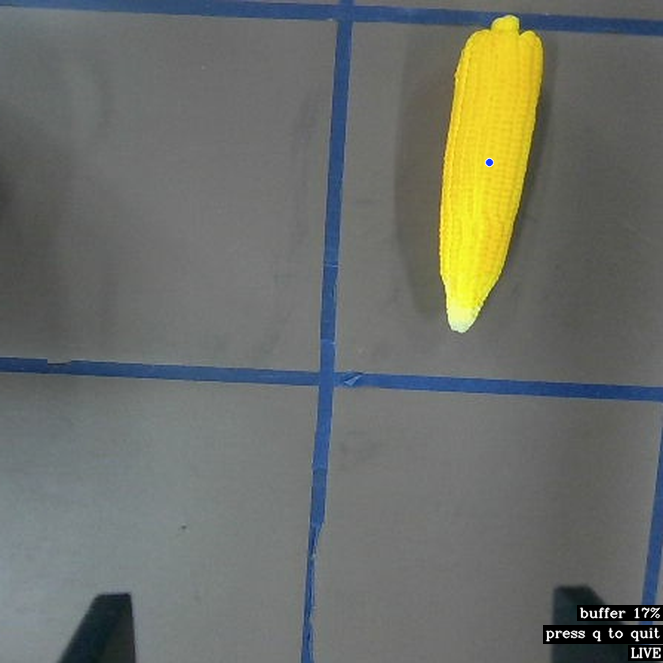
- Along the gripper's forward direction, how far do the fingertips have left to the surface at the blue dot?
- Approx. 260 mm.
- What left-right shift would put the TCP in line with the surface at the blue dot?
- For the surface at the blue dot: 104 mm to the right.
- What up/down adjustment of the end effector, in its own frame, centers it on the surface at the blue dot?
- Looks like 146 mm up.
